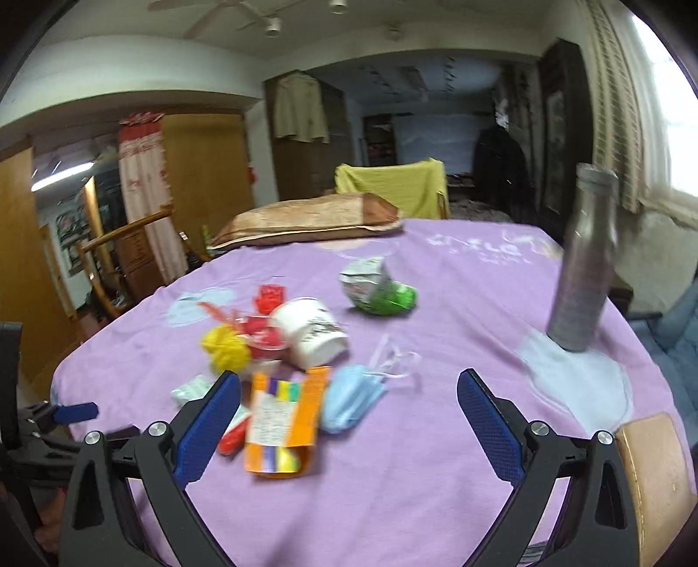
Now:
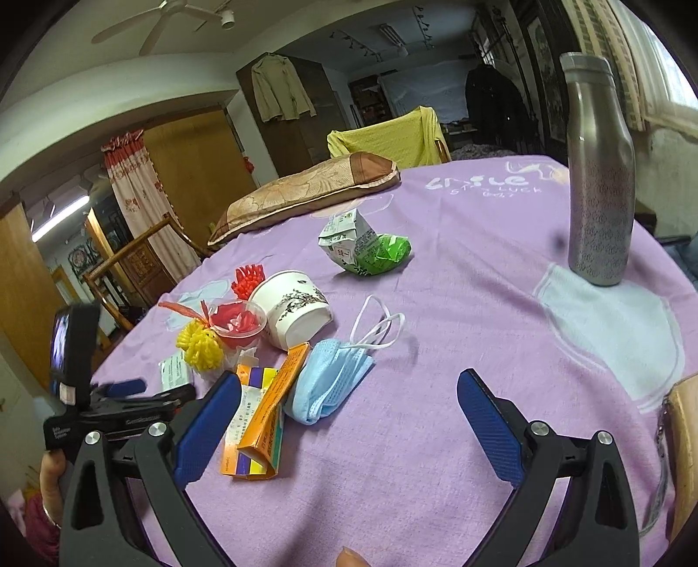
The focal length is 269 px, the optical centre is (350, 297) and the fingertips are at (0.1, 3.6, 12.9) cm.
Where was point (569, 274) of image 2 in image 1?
[545, 339]
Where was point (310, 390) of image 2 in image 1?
[338, 405]
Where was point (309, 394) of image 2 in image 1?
[338, 409]
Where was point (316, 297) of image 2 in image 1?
[336, 326]
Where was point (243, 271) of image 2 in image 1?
[265, 288]
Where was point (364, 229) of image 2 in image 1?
[383, 276]
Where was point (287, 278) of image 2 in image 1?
[309, 304]
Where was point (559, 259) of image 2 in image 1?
[539, 326]
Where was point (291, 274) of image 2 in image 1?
[312, 301]
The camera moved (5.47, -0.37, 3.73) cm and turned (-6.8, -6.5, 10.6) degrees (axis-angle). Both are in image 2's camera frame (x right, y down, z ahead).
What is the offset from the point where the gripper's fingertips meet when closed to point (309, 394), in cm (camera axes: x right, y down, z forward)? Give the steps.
In image 1: (338, 409)
Lens distortion: small
Without the rotation = (338, 409) rotated by (6.8, 6.5, -10.6) degrees = (386, 371)
Parallax in x = 386 - 309 = 77 px
Pixels from centre = 386 - 350 = 36 px
Depth = (focal length * move right - pixels from centre * move ahead) / parallax = (269 * 5.47 - 36 * 3.73) / 77 = (1471.43 - 134.28) / 77 = 1337.15 / 77 = 17.4 cm
Right of the camera ~ -2.8 cm
Down from the camera ~ 6.6 cm
From the fingertips = (right, down, depth) - fingertips = (-2.8, 6.6, 17.4) - (0.1, 3.6, 12.9) = (-2.9, 3.0, 4.5) cm
Between the fingers? no
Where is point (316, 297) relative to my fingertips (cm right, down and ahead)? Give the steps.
In image 1: (336, 326)
Lens distortion: small
Without the rotation = (336, 326) rotated by (6.8, 6.5, -10.6) degrees = (369, 293)
Parallax in x = 369 - 316 = 53 px
Pixels from centre = 369 - 350 = 19 px
Depth = (focal length * move right - pixels from centre * move ahead) / parallax = (269 * 5.47 - 19 * 3.73) / 53 = (1471.43 - 70.87) / 53 = 1400.56 / 53 = 26.4 cm
Right of the camera = (x - centre x) * depth / focal length = (316 - 350) * 26.4 / 269 = -3.3 cm
Down from the camera = (y - centre y) * depth / focal length = (297 - 297) * 26.4 / 269 = 0.0 cm
From the fingertips = (right, down, depth) - fingertips = (-3.3, 0.0, 26.4) - (0.1, 3.6, 12.9) = (-3.4, -3.6, 13.5) cm
Between the fingers? no
